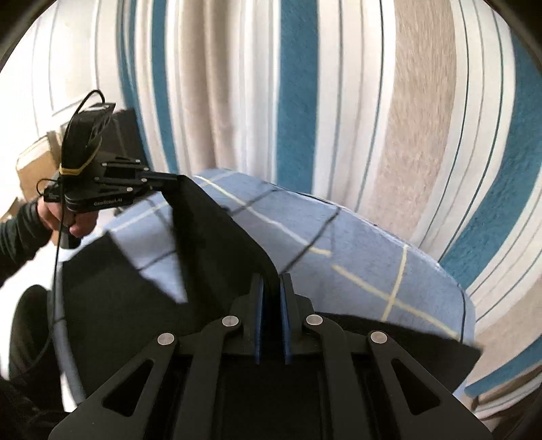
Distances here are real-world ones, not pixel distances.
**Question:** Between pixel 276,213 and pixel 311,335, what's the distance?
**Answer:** around 33.3 centimetres

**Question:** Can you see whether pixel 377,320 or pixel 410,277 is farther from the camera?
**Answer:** pixel 410,277

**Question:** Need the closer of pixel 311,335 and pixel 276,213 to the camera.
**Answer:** pixel 311,335

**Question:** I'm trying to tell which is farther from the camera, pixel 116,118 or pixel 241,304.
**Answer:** pixel 116,118

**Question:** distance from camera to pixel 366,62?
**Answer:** around 28.0 centimetres

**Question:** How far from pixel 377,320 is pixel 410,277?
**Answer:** around 11.7 centimetres

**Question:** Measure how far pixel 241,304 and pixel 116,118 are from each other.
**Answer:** around 141.8 centimetres

